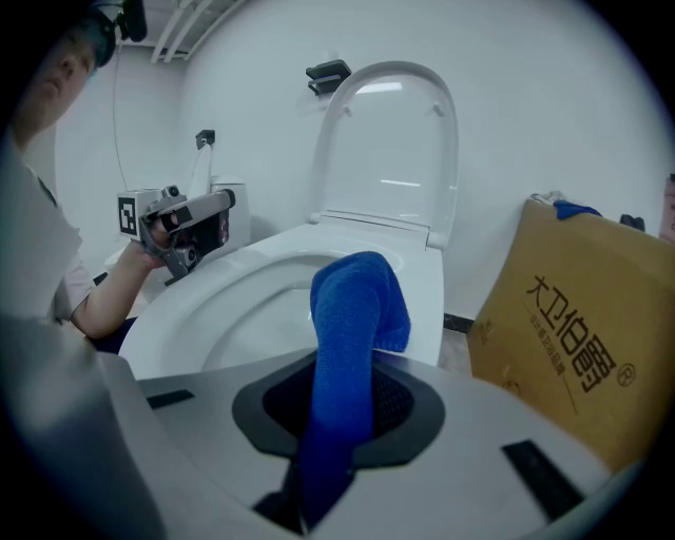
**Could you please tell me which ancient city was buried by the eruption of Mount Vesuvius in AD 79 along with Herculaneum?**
Pompeii was buried along with Herculaneum in that eruption.

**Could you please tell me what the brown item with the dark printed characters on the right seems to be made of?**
Cardboard

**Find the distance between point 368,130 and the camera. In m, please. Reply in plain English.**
The estimated depth of point 368,130 from the camera is 0.357 metres.

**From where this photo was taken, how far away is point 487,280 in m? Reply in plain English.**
Along the camera's viewing axis, point 487,280 is 0.536 metres out.

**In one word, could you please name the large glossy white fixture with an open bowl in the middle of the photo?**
Toilet

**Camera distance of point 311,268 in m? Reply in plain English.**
Along the camera's viewing axis, point 311,268 is 0.373 metres out.

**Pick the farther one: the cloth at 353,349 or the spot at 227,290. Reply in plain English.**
Measured from the camera, the farther of the cloth at 353,349 and the spot at 227,290 is the spot at 227,290.

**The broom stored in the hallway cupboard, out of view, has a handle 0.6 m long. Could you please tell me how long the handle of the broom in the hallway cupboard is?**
0.6 m

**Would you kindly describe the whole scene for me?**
A gripper holds a blue cloth in front of a white toilet with its lid raised, in a room with white walls. On the left, a person wearing a head-mounted device holds another gripper-like device with a black-and-white marker on it. A brown cardboard box with dark printed characters stands on the right.

